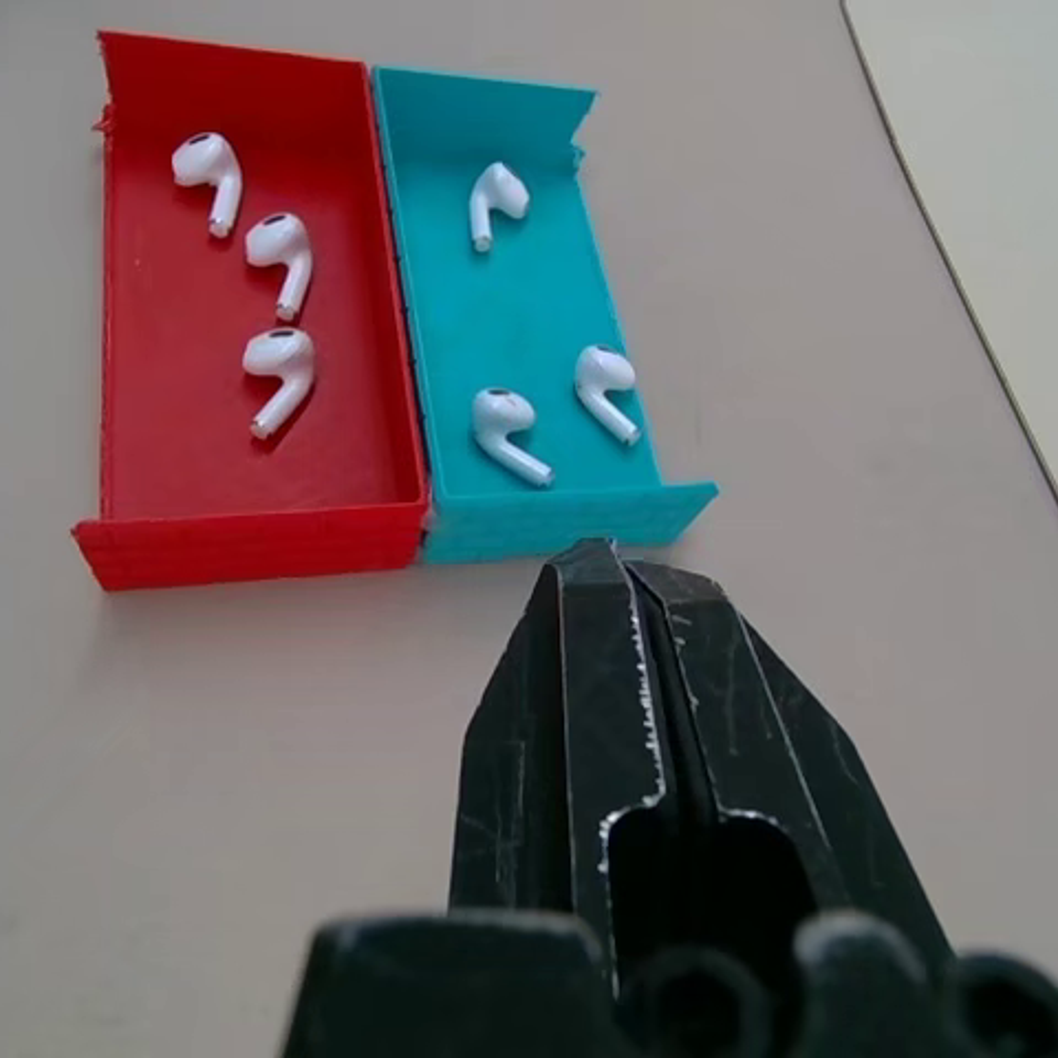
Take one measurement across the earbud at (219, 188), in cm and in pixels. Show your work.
True span ~ 2.4 cm
Edge pixels: (188, 141), (237, 215)
Apparent span = sqrt((237 - 188)**2 + (215 - 141)**2) = 89 px
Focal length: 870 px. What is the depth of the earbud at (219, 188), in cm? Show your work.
Depth = focal length * true span / apparent span = 870 * 2.4 / 89 = 23.5 cm
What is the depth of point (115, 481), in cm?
20.7
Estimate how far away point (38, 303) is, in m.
0.23
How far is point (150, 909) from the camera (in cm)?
17.4
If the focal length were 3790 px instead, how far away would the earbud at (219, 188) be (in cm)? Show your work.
Depth = focal length * true span / apparent span = 3790 * 2.4 / 89 = 102.2 cm
